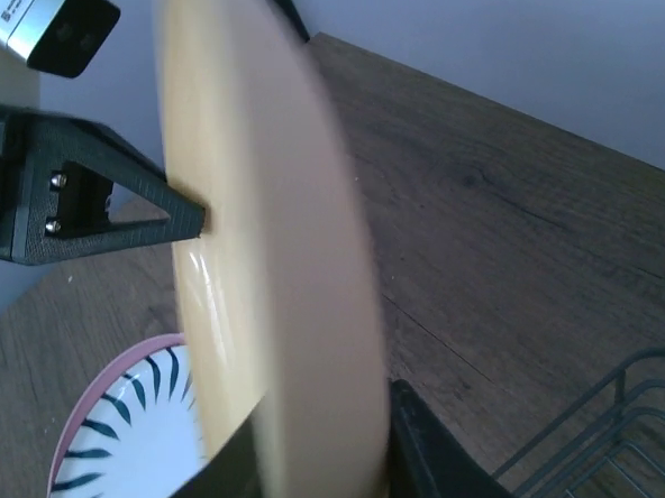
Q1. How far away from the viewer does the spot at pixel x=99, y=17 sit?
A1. around 20.2 centimeters

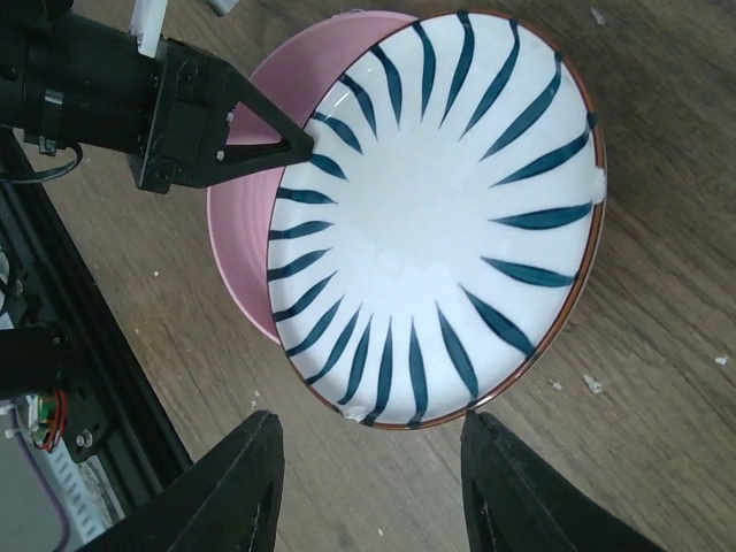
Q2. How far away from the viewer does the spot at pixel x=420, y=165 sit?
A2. around 23.2 centimeters

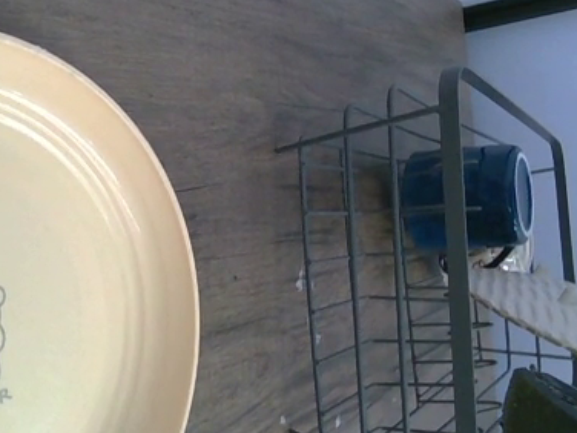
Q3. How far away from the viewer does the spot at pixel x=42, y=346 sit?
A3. around 21.9 centimeters

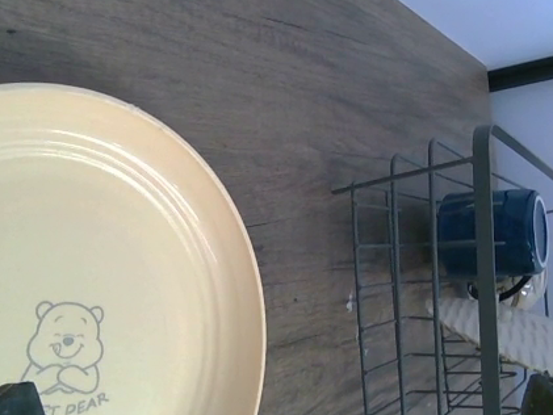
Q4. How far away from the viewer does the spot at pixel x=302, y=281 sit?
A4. around 34.7 centimeters

